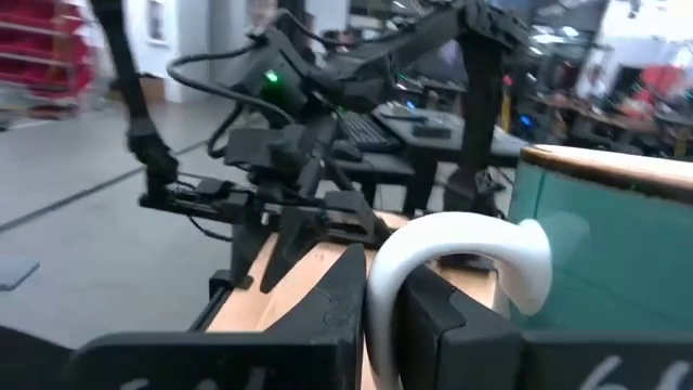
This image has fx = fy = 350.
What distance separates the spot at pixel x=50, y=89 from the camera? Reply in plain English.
Relative to the camera, the spot at pixel x=50, y=89 sits at a depth of 3.37 metres.
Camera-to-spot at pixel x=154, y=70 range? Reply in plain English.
The scene depth at the spot at pixel x=154, y=70 is 4.07 metres.
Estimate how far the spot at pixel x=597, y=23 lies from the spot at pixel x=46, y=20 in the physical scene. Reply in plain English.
The Euclidean distance from the spot at pixel x=46, y=20 to the spot at pixel x=597, y=23 measures 6.10 metres.
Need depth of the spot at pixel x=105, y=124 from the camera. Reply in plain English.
The spot at pixel x=105, y=124 lies at roughly 3.50 metres from the camera.
